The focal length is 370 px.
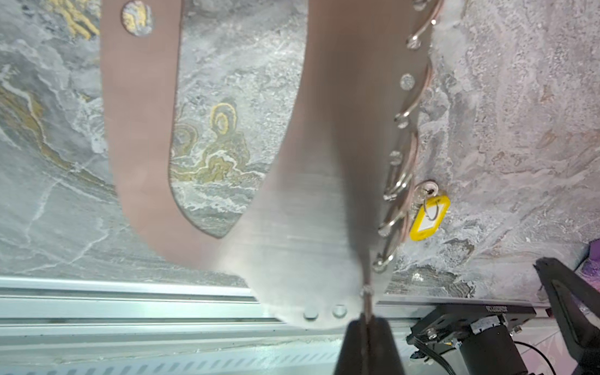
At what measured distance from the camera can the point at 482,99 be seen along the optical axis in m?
0.176

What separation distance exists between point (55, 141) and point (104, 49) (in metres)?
0.046

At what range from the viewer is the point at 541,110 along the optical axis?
7.43 inches

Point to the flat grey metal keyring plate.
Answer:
(338, 44)

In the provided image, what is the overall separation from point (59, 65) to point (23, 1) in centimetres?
2.1

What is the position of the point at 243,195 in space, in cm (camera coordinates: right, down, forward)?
(-2.7, 0.2, 20.1)

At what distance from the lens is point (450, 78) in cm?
16.2

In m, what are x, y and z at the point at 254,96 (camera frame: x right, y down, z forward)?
(-0.018, -0.036, 0.155)

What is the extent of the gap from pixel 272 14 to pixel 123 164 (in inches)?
3.28

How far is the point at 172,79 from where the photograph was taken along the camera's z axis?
14.2 cm

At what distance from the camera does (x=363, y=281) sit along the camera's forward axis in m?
0.115

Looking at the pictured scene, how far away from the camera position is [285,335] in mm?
348

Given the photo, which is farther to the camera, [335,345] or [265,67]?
[335,345]

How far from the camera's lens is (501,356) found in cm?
40.1

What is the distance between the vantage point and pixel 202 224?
0.213 m

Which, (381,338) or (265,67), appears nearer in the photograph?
(381,338)

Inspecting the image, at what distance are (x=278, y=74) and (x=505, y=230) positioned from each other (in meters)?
0.247

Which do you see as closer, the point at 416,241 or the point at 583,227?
the point at 416,241
